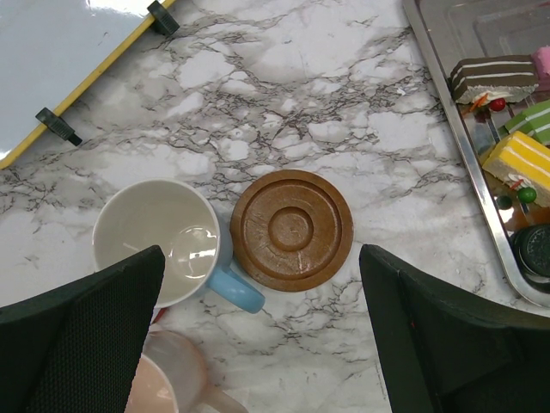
[INFO] axial distance tip to the tray near (x=455, y=30): 27.7 cm
[INFO] the brown saucer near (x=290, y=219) side-to-side offset from the jaws: 2.0 cm right
[INFO] L/R offset from the jaws to the tray near (x=455, y=30): 19.2 cm right
[INFO] estimated depth of the brown saucer: 30.6 cm
